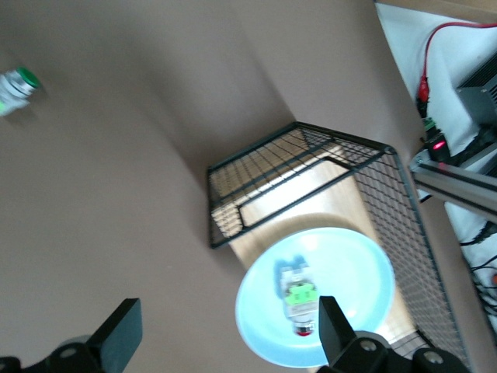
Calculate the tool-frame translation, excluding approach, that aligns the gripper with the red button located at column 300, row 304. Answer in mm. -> right 65 millimeters; down 78 millimeters
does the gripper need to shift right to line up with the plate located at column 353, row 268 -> yes
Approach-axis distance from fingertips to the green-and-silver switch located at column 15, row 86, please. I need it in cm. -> 21.9 centimeters
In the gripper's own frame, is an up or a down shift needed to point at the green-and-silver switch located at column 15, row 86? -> up
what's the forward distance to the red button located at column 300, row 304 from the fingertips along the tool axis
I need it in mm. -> 160 millimeters
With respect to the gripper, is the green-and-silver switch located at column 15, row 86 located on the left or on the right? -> left
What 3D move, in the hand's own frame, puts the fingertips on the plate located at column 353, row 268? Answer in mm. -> right 132 millimeters; down 47 millimeters; forward 188 millimeters
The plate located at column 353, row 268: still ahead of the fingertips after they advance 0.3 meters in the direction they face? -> no
